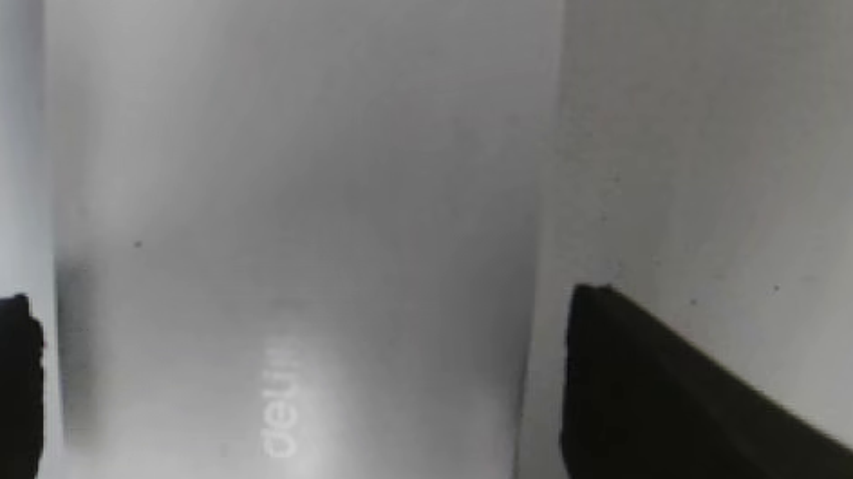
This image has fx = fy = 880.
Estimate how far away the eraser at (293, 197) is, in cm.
10.9
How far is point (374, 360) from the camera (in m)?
0.113
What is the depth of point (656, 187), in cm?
14.9
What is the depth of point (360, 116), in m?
0.106
